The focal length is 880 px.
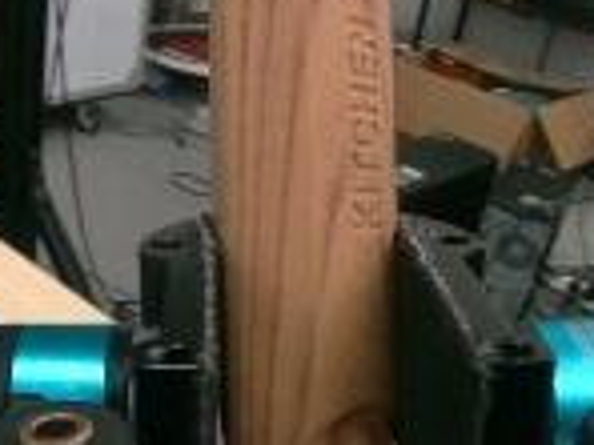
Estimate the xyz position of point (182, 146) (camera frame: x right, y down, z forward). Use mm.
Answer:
(-347, -226, 2605)

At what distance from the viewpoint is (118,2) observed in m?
2.65

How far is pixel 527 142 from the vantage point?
8.324ft

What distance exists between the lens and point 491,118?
2.55 meters

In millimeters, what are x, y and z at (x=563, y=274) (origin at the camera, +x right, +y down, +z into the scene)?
(643, 130, 2198)

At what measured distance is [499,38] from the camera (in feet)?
10.96

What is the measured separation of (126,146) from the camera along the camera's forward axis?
2556mm

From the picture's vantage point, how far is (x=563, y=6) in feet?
9.92

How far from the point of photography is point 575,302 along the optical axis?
2.12m

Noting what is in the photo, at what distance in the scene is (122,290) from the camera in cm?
185.5

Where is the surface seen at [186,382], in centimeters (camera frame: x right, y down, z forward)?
(-0.9, 1.4, 7.3)

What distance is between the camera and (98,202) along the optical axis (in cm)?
220.3
